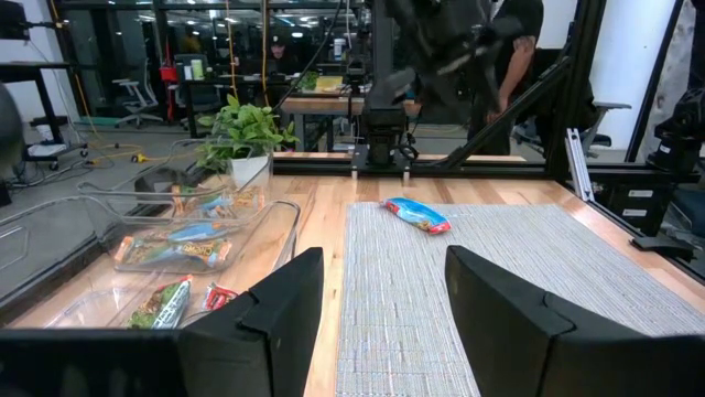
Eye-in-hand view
the glossy-wrapped bar at (x=416, y=215) observed depth	54.4 cm
est. distance the point at (x=62, y=25) to the glossy-wrapped bar at (x=416, y=215)	542.8 cm
camera range to the point at (x=71, y=84)	432.0 cm
